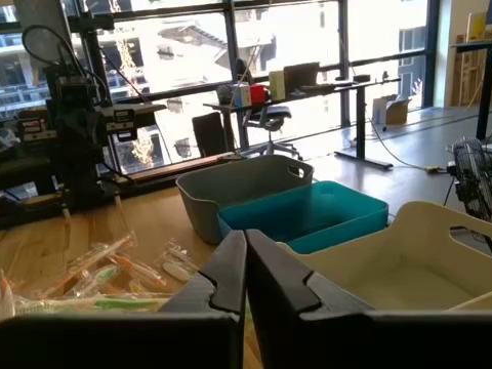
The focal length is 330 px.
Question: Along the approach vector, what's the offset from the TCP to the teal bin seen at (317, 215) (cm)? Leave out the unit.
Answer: 35.1

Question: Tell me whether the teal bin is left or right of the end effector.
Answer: right

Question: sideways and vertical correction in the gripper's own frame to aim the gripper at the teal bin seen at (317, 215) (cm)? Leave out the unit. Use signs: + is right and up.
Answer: 13.6, -16.1

